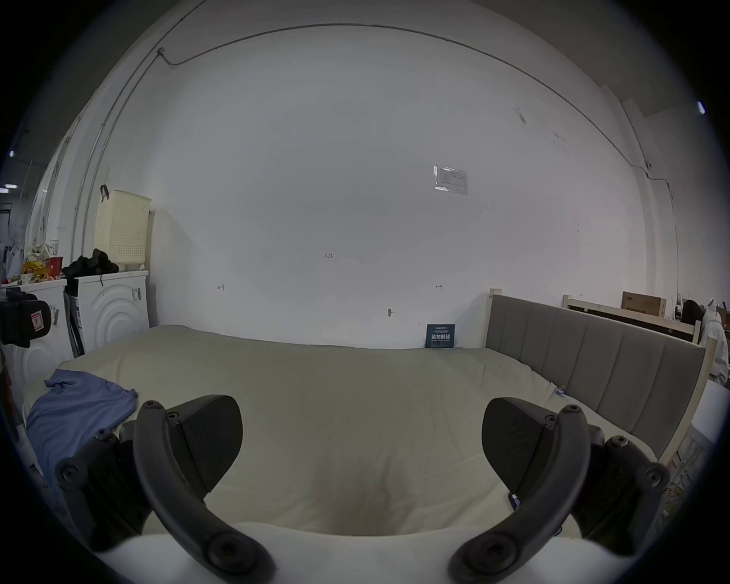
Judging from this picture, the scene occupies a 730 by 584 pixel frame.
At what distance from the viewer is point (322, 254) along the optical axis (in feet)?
3.605

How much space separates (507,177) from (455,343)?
1154 mm

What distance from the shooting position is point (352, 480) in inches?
12.43

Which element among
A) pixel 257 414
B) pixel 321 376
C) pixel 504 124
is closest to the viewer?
pixel 257 414

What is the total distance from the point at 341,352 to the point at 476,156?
142.2cm

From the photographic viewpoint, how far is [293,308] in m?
1.114

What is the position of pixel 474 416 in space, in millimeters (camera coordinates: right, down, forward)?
(310, 352, 499)

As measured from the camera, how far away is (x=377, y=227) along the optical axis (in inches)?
43.46

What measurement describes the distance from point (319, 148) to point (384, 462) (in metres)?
1.390

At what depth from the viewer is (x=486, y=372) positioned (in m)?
0.759

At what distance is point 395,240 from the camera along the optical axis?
1.116 meters

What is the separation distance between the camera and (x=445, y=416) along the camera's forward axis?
51.9 centimetres

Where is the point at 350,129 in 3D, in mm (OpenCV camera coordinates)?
(-85, -954, 1031)

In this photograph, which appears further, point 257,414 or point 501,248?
point 501,248

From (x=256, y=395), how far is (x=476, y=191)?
1.482 metres

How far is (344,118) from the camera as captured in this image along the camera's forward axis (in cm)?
101.9

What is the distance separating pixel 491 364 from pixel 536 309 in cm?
31.2

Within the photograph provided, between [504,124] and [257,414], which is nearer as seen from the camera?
[257,414]

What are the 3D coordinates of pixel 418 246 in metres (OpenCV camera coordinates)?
(0.289, -0.250, 1.126)

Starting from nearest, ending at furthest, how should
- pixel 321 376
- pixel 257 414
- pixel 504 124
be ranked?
pixel 257 414 → pixel 321 376 → pixel 504 124

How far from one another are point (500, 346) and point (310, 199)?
1.263 metres

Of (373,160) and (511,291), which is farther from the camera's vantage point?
(511,291)

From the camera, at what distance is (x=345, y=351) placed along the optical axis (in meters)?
1.030
